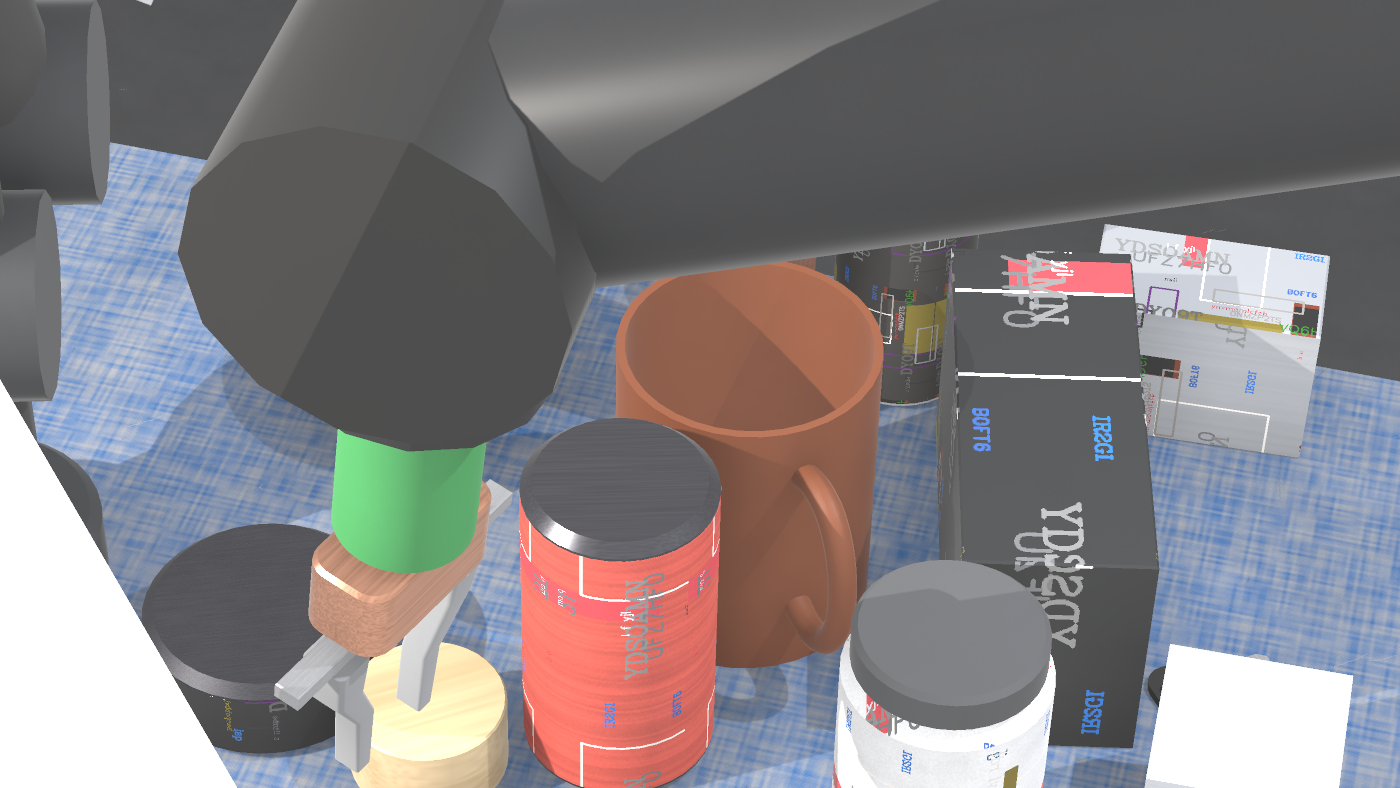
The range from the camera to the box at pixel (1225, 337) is 1.36 m.
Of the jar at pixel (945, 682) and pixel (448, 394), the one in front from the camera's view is pixel (448, 394).
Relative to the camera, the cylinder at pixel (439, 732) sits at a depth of 1.24 m.
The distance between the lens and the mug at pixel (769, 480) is 1.24 m.
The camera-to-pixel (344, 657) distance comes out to 1.04 m.
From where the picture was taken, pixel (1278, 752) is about 1.20 m away.
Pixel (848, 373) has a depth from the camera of 1.30 m.
